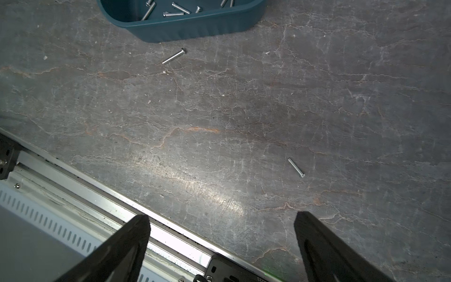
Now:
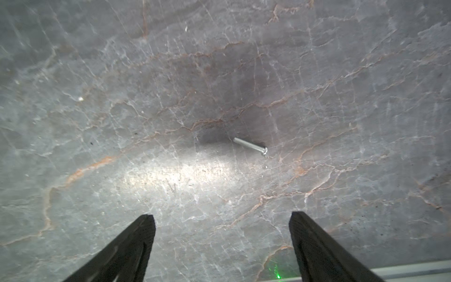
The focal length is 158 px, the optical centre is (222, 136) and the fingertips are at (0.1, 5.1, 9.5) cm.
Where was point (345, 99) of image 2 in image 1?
[361, 174]
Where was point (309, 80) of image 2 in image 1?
[344, 152]
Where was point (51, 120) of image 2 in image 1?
[203, 96]
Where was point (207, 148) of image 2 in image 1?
[270, 155]
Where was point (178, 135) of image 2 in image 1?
[259, 139]
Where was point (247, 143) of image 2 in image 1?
[294, 166]
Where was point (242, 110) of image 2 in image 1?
[300, 146]
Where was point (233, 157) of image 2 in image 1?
[282, 169]
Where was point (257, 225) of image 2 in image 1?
[274, 221]
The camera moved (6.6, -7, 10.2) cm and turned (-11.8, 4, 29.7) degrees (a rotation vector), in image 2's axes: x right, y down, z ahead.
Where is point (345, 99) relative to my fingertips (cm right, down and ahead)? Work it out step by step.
Match in image 1: (361, 174)
Lens distortion: small, but non-square pixels can throw off triangulation
Estimated depth ≈ 14.8 cm
Right of the camera ≈ 11.6 cm
Down from the camera ≈ -3.2 cm
Offset = (right, down, depth) − fingertips = (11.6, -3.2, 14.8) − (0.1, 5.1, 9.5) = (11.5, -8.3, 5.3) cm
Between the fingers? no
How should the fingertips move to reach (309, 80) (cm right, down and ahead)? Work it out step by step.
Match in image 1: (344, 152)
Lens distortion: small, but non-square pixels can throw off triangulation
Estimated depth ≈ 14.3 cm
Right of the camera ≈ 8.0 cm
Down from the camera ≈ -4.7 cm
Offset = (right, down, depth) − fingertips = (8.0, -4.7, 14.3) − (0.1, 5.1, 9.5) = (7.9, -9.8, 4.8) cm
Between the fingers? no
